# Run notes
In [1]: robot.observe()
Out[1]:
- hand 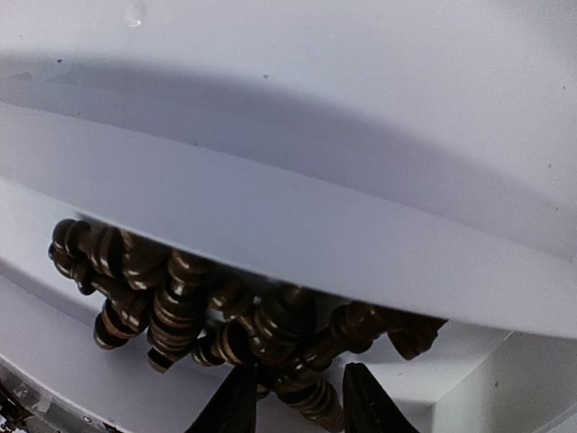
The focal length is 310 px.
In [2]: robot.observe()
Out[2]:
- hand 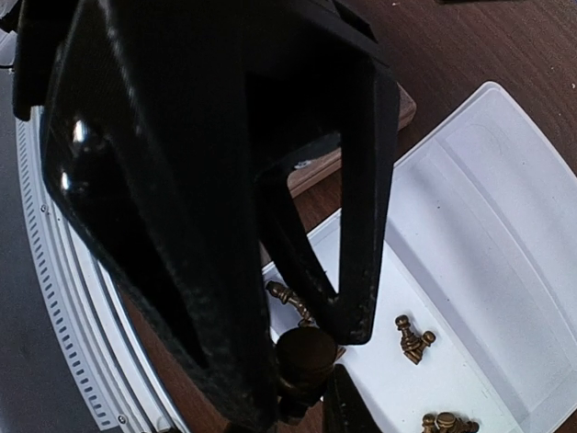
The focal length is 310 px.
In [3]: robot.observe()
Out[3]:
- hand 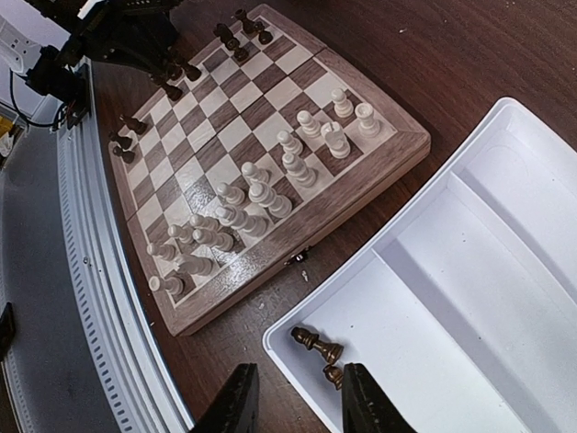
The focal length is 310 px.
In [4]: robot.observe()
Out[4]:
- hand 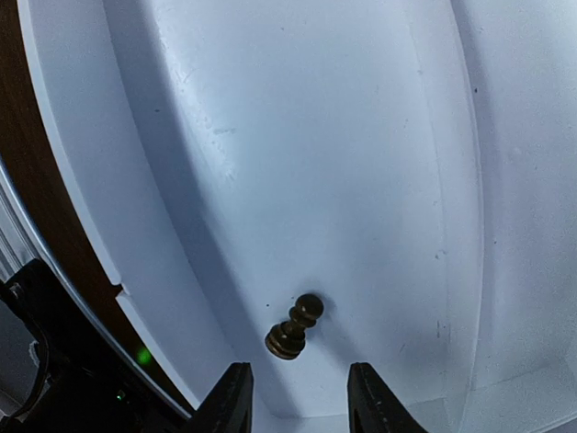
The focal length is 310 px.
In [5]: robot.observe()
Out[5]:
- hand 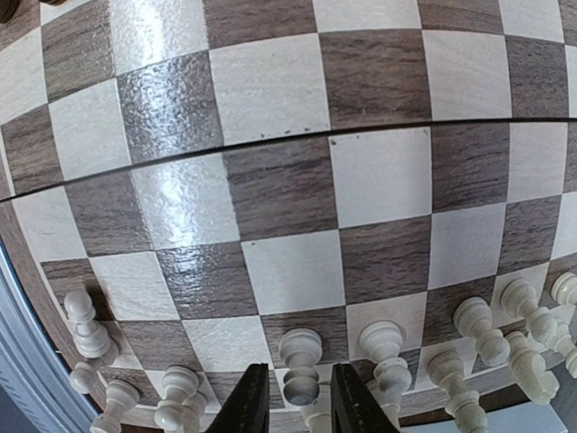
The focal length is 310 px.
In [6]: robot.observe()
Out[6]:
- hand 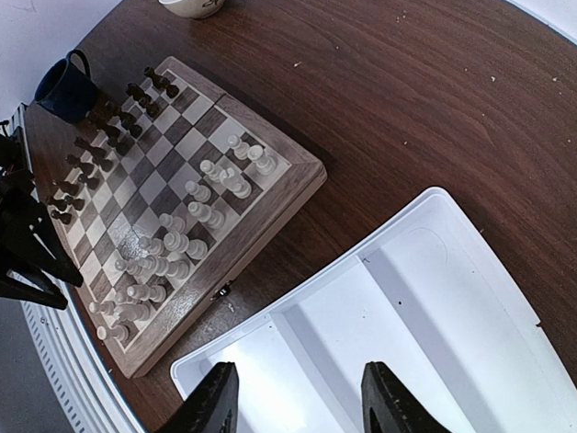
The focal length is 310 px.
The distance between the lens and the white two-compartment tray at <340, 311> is 25 cm.
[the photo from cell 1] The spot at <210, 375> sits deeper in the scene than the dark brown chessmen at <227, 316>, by 3 cm.
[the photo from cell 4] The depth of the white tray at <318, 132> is 10 cm.
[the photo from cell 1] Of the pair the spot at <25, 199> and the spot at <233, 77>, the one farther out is the spot at <25, 199>.
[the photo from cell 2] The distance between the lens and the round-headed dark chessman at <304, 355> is 8 cm.
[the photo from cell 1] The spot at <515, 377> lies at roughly 7 cm from the camera.
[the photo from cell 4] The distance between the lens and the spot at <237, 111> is 10 cm.
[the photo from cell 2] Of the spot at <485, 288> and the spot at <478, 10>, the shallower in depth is the spot at <485, 288>.
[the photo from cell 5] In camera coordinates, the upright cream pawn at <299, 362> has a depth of 10 cm.
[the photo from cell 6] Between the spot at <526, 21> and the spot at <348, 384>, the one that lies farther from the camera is the spot at <526, 21>.
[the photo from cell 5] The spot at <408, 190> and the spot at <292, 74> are 5 cm apart.
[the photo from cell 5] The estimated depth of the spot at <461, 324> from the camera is 10 cm.
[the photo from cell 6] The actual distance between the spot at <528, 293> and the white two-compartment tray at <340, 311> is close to 17 cm.
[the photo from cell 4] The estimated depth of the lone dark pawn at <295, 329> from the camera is 12 cm.
